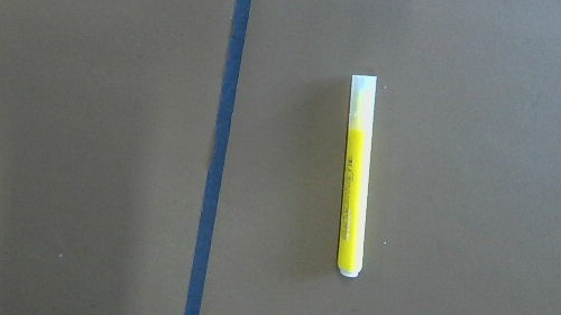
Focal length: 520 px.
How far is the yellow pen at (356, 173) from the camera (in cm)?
34.2
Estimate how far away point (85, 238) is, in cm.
34.6
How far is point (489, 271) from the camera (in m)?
0.352
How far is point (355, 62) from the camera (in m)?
0.344
